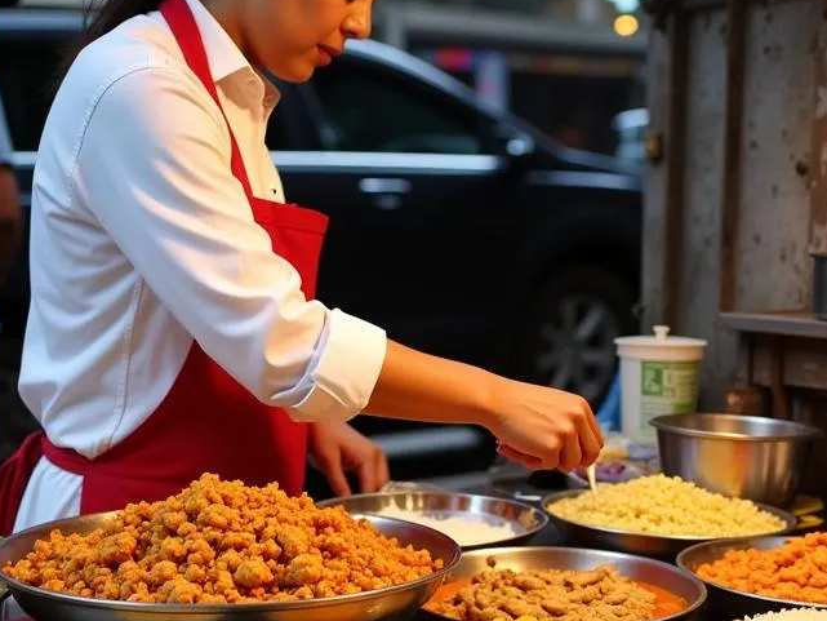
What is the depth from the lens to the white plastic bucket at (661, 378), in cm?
365.2
